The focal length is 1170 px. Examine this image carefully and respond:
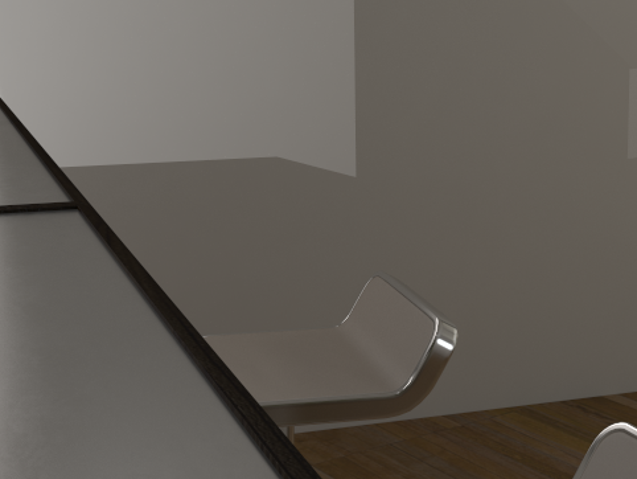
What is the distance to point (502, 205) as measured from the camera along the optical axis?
382 centimetres

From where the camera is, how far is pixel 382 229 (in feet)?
12.1

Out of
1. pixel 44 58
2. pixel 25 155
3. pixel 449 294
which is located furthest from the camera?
pixel 449 294

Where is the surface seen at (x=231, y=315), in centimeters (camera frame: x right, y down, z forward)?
(-26, 23, 358)

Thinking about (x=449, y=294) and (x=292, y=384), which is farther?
(x=449, y=294)

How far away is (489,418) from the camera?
387 cm

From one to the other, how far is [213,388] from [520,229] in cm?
319

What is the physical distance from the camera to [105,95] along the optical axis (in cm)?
333

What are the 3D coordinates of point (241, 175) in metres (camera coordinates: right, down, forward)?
(-0.23, -0.19, 3.51)

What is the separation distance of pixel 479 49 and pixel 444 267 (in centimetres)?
70

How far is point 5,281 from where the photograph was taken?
3.36ft

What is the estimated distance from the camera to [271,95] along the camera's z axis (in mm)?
3487

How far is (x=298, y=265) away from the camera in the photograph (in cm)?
362

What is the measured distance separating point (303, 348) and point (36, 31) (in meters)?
1.54

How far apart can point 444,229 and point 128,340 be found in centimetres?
296

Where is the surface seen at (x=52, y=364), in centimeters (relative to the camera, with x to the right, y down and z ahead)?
(-18, 8, 80)

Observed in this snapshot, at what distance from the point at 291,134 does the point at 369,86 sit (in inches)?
11.3

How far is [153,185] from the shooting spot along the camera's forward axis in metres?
3.43

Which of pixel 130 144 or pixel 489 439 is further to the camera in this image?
pixel 489 439

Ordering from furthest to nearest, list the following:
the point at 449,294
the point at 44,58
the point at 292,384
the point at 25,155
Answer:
1. the point at 449,294
2. the point at 44,58
3. the point at 292,384
4. the point at 25,155

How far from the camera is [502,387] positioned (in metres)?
3.95

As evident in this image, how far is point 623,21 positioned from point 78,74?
5.83 feet

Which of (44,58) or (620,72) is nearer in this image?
(44,58)
